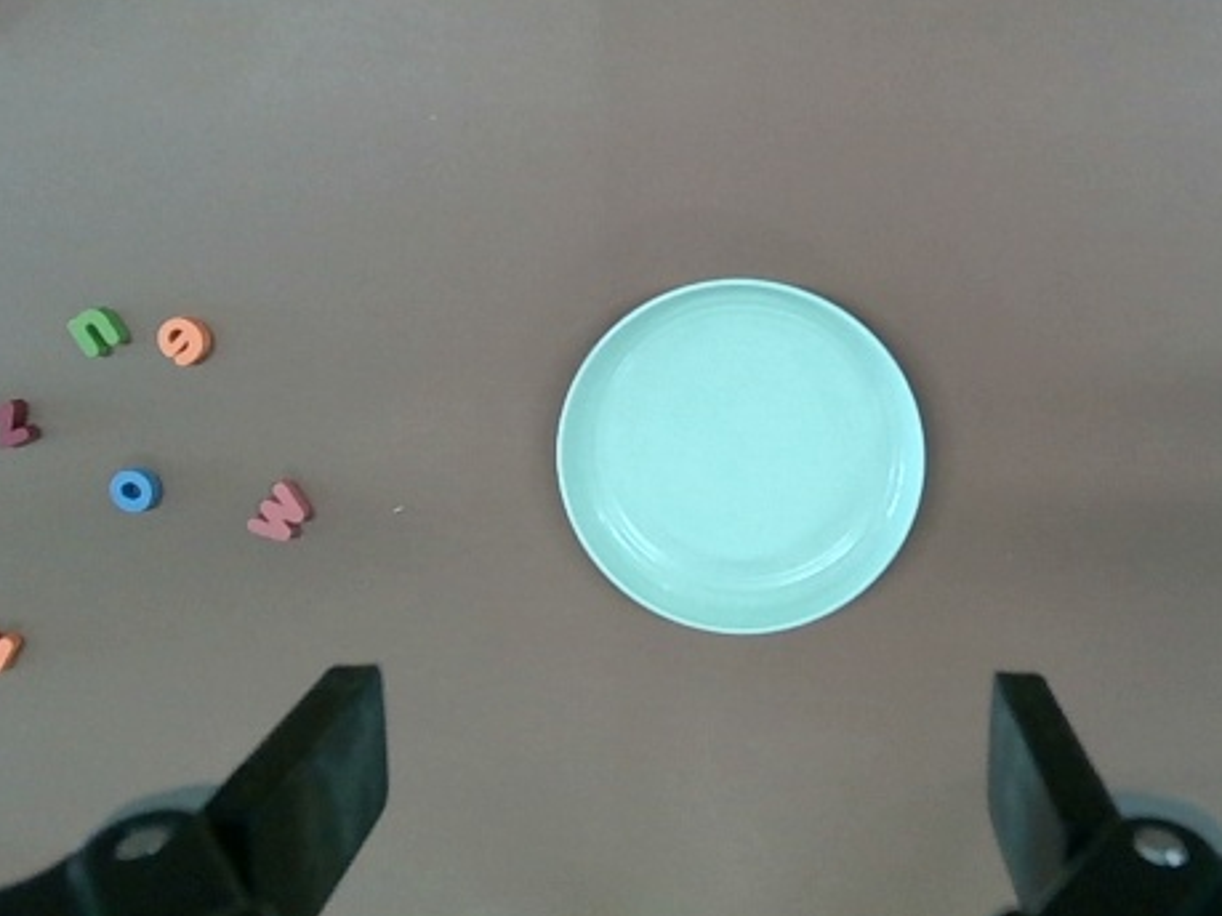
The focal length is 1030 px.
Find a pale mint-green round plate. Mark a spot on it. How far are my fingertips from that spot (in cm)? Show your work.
Where the fingertips would meet: pixel (697, 696), depth: about 16.4 cm
Pale mint-green round plate: pixel (738, 430), depth: about 57.2 cm
Ahead = object depth - fingertip depth = 57.2 - 16.4 = 40.8 cm
Right of the fingertips: about -0.4 cm
Down from the fingertips: about 0.1 cm
Total distance = sqrt(ahead^2 + right^2 + down^2) = sqrt(40.8^2 + (-0.4)^2 + 0.1^2) = 40.8 cm
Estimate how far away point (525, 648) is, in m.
0.604
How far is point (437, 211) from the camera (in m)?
0.563
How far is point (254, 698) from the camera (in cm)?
61.7
